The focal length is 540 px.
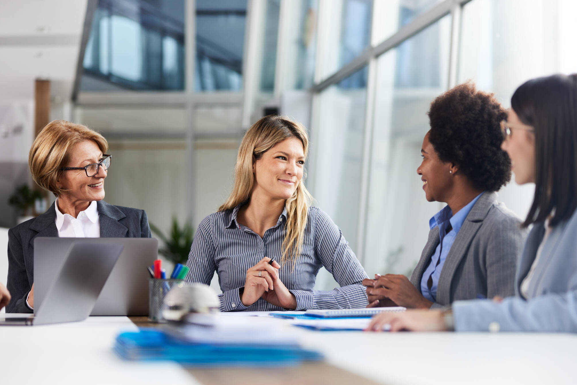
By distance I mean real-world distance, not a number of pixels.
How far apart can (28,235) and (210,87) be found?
7250mm

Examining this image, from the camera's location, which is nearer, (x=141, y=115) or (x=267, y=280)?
(x=267, y=280)

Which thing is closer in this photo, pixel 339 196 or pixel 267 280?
pixel 267 280

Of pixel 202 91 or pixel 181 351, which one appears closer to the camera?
pixel 181 351

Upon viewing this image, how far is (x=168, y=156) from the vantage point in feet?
29.9

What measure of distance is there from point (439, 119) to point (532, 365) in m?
1.35

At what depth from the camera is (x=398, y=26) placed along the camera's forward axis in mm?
4383

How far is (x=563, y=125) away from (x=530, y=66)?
5.03 ft

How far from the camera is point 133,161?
9.00 metres

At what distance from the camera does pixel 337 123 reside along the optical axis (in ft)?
19.6

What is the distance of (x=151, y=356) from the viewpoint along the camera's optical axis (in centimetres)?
85

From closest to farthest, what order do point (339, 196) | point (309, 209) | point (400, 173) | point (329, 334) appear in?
point (329, 334)
point (309, 209)
point (400, 173)
point (339, 196)

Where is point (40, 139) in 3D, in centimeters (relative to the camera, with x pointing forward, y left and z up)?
(252, 115, 25)

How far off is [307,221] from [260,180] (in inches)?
11.8

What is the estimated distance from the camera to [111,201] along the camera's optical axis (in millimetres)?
8863

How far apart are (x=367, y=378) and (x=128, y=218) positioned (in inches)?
78.7

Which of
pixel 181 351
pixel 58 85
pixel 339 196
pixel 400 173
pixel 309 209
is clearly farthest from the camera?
pixel 58 85

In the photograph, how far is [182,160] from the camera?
30.0 feet

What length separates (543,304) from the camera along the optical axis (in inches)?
44.9

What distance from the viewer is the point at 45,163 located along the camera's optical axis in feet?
8.10

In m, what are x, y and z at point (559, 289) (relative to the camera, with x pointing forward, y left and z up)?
(1.26, -0.63, -0.23)

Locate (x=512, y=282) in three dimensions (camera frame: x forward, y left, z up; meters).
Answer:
(1.63, -0.68, -0.27)

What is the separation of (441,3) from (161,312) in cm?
289
